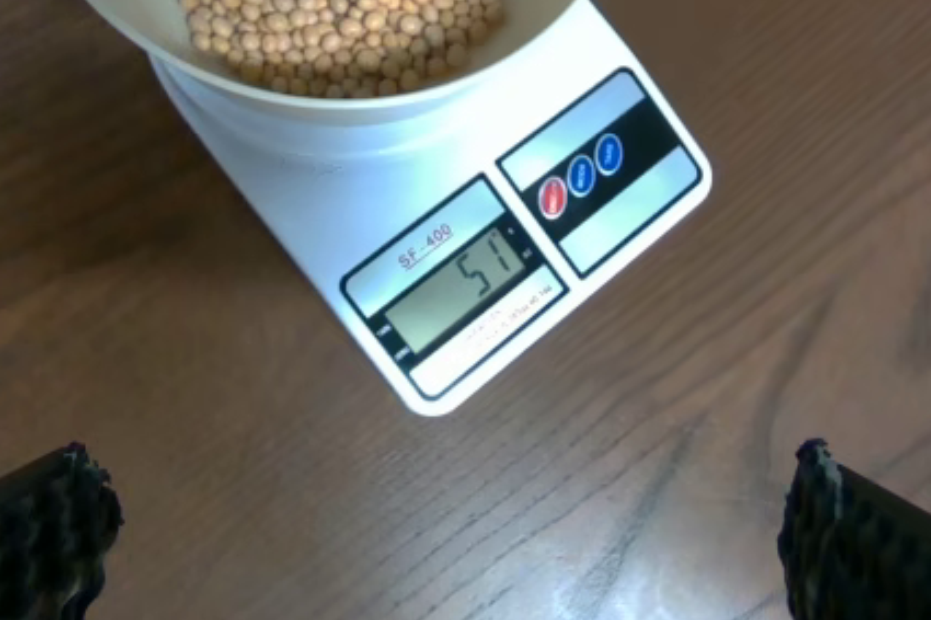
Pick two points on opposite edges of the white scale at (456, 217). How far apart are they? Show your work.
Real size: about 14.9 cm
Opposite edges: (287, 248), (594, 11)
Size in the image = sqrt((594 - 287)^2 + (248 - 11)^2) = 388 px
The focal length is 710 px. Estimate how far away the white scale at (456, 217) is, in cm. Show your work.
Distance = focal length * real size / size in the image = 710 * 14.9 / 388 = 27.3 cm
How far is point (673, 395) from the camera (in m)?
0.280
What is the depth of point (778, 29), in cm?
31.5
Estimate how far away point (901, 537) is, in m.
0.075
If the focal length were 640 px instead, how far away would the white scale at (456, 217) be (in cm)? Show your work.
Distance = focal length * real size / size in the image = 640 * 14.9 / 388 = 24.6 cm
